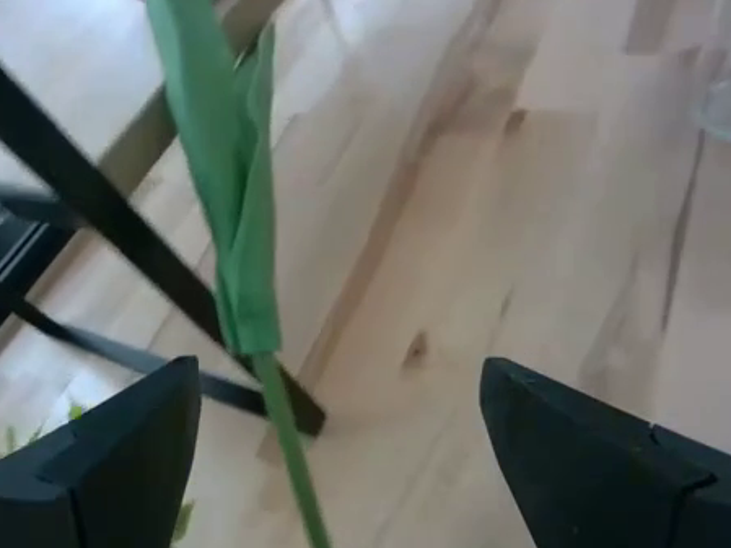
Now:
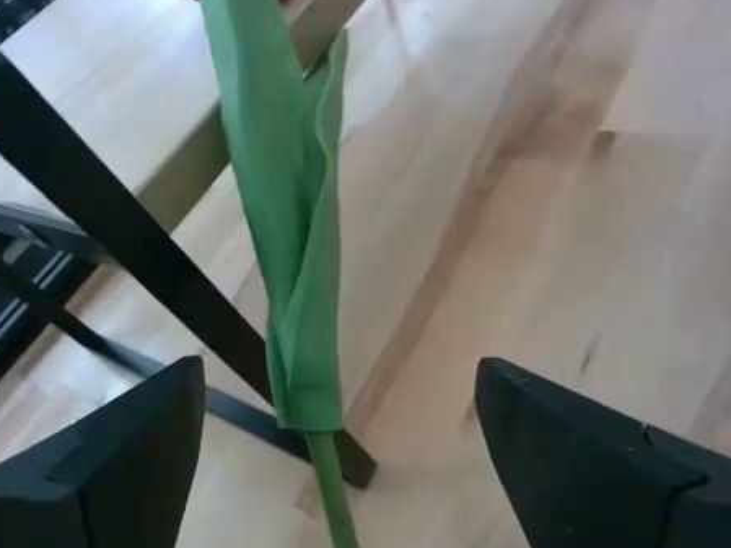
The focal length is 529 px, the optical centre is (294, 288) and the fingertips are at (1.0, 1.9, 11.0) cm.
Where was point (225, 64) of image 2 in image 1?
[168, 53]
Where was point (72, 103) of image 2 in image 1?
[36, 86]
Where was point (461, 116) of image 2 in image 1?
[394, 99]
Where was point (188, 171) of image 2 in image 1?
[139, 144]
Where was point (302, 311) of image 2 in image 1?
[242, 252]
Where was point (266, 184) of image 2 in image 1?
[209, 152]
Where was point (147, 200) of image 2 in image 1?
[106, 171]
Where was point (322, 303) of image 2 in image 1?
[260, 244]
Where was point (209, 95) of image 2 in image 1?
[154, 79]
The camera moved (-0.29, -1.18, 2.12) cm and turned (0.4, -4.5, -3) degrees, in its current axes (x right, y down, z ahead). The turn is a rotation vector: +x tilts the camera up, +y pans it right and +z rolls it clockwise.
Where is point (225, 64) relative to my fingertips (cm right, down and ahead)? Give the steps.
Match in image 1: (168, 53)
Lens distortion: small
With the camera's turn undone = (168, 53) rotated by (-0.4, 4.5, 3) degrees = (224, 56)
Disparity in y = 56 - 64 = -8 px, too small to triangulate
Depth by eye: about 10.9 cm
Right of the camera = (x - centre x) * depth / focal length = (225 - 294) * 10.9 / 529 = -1.4 cm
Down from the camera = (y - centre y) * depth / focal length = (64 - 288) * 10.9 / 529 = -4.6 cm
Offset = (right, down, depth) - fingertips = (-1.4, -4.6, 10.9) - (1.0, 1.9, 11.0) = (-2.4, -6.5, -0.1) cm
Is that point where the fingertips would close? no
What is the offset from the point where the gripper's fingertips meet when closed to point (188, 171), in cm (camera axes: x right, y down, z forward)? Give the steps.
Match in image 1: (139, 144)
Lens distortion: small
With the camera's turn undone = (139, 144) rotated by (-0.4, 4.5, 3) degrees = (191, 144)
Disparity in y = 144 - 171 = -27 px
Pixels from centre = 144 - 288 = -144 px
Depth = (focal length * move down - pixels from centre * move ahead) / disparity = (529 * (-1.18) - (-144) * 2.12) / (-27) = (-624.22 - (-305.28)) / (-27) = -318.94 / (-27) = 11.8 cm
Right of the camera = (x - centre x) * depth / focal length = (188 - 294) * 11.8 / 529 = -2.4 cm
Down from the camera = (y - centre y) * depth / focal length = (171 - 288) * 11.8 / 529 = -2.6 cm
Offset = (right, down, depth) - fingertips = (-2.4, -2.6, 11.8) - (1.0, 1.9, 11.0) = (-3.4, -4.5, 0.8) cm
Is that point where the fingertips would close? no
